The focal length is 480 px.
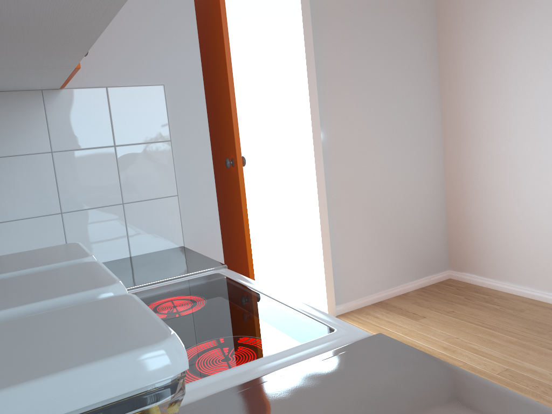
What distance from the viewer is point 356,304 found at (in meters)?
3.23

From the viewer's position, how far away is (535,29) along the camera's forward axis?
9.30 ft

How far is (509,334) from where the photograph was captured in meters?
2.63

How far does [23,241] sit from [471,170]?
295cm

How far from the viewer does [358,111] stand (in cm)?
315

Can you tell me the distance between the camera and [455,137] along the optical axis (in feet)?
11.3

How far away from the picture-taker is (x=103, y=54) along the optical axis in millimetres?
1494

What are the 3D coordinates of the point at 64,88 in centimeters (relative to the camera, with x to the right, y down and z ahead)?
(-60, -34, 145)

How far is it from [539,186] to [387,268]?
1085mm

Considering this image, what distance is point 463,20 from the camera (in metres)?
3.25

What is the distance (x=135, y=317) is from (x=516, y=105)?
331 centimetres

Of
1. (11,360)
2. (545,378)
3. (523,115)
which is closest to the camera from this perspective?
(11,360)

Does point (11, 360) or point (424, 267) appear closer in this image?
point (11, 360)

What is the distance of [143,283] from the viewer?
124cm

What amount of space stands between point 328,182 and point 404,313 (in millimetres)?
974

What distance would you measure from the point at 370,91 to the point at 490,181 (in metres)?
1.03

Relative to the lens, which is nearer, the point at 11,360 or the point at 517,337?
the point at 11,360

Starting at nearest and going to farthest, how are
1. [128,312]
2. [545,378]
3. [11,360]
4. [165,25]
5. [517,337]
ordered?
[11,360] → [128,312] → [165,25] → [545,378] → [517,337]

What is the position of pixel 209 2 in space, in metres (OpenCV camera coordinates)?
(-0.19, -0.72, 1.74)

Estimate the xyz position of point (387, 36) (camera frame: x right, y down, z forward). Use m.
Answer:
(0.85, -1.12, 3.23)

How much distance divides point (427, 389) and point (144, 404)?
1.70ft

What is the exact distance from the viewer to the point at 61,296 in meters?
0.28

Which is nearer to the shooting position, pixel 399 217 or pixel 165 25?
pixel 165 25
